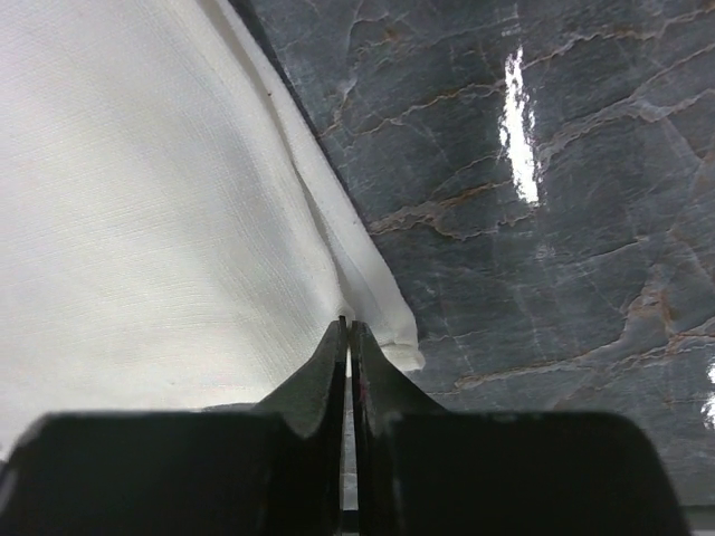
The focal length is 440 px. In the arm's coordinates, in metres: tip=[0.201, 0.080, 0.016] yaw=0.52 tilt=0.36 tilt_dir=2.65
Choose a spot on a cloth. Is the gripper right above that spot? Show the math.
Cloth: at (187, 245)
Where the gripper would land: (352, 320)
Offset right in the image ≈ -0.056 m
Offset up in the image ≈ 0.026 m
Image right, in the arm's axes = (cos(yaw), sin(yaw)) = (cos(0.52), sin(0.52)) = (0.868, 0.497)
Image up, in the arm's axes = (-sin(yaw), cos(yaw)) = (-0.497, 0.868)
Move = offset right × image right + offset up × image up = -0.056 × (0.868, 0.497) + 0.026 × (-0.497, 0.868) = (-0.062, -0.005) m
Target = tip + move = (0.201, 0.080) + (-0.062, -0.005) = (0.139, 0.075) m
Distance to move = √((-0.062)² + (-0.005)²) = 0.062 m
Lined up (within 0.02 m)? 0.062 ≥ 0.02, so no
